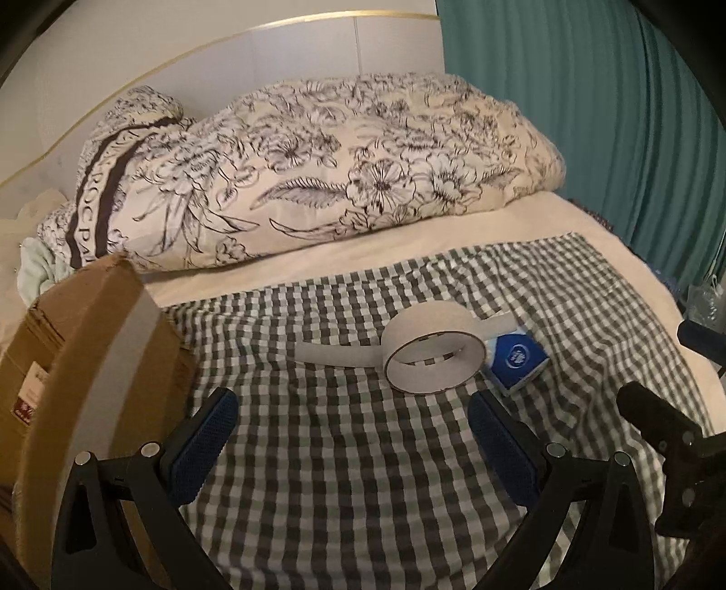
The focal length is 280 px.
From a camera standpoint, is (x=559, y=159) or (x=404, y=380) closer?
(x=404, y=380)

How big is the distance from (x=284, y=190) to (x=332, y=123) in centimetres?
20.2

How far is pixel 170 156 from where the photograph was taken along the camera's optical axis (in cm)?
33.0

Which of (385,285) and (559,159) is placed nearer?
(385,285)

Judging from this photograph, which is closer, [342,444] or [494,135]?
[342,444]

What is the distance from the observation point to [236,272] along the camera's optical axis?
1.297ft

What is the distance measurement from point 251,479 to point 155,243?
13.83 inches

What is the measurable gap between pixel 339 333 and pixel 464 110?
513mm

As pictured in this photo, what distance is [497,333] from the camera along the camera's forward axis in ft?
0.76

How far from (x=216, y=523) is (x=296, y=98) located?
2.284 ft

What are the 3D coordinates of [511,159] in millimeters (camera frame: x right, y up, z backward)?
(308, 295, -417)

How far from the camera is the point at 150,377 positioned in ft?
0.59

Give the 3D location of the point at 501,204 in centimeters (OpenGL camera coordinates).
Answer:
(27.5, 19.7, -43.5)

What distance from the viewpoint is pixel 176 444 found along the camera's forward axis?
0.221ft

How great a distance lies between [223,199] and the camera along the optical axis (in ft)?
1.12

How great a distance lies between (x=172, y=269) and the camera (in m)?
0.39

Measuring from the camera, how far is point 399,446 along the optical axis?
0.20 meters

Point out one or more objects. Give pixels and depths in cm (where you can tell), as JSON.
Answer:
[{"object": "floral duvet", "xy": [317, 167], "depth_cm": 36.1}, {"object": "cardboard box", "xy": [95, 363]}, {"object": "teal curtain", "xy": [590, 113]}, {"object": "checked cloth", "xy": [344, 489], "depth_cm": 17.6}, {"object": "tape roll", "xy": [431, 351], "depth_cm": 25.3}]
